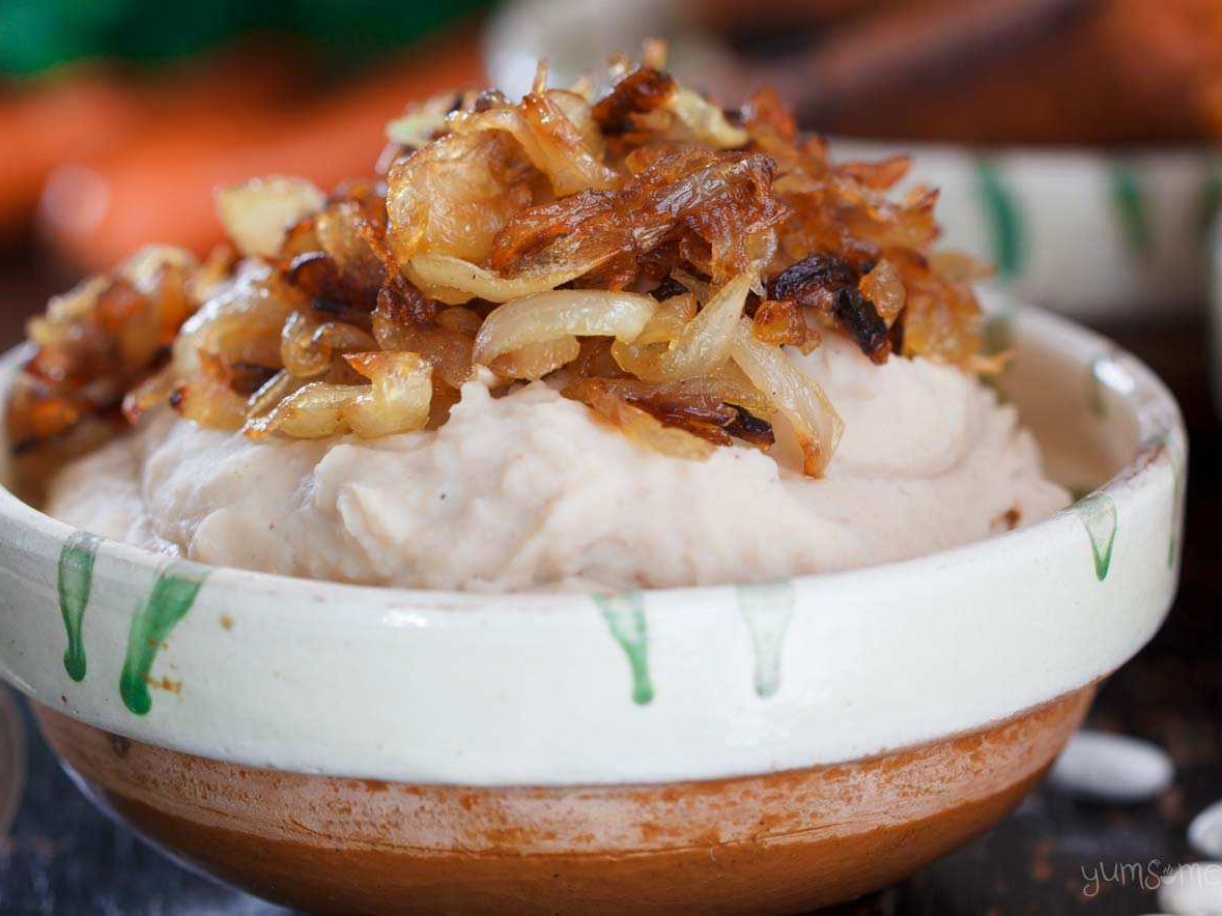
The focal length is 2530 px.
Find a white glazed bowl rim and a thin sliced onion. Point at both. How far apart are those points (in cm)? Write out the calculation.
White glazed bowl rim: pixel (569, 646), depth ≈ 24.4 cm
Thin sliced onion: pixel (482, 281), depth ≈ 26.8 cm
Offset in the image plane ≈ 3.8 cm
Depth offset = 26.8 - 24.4 = 2.4 cm
Straight-line distance = sqrt(offset in the image plane^2 + depth offset^2) = sqrt(3.8^2 + 2.4^2) = 4.5 cm
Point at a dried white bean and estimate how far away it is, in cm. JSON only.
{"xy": [1112, 768], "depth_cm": 32.6}
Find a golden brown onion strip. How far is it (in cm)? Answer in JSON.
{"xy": [561, 320], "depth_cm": 26.5}
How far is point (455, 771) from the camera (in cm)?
24.9
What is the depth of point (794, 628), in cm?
24.7
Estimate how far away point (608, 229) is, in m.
0.271
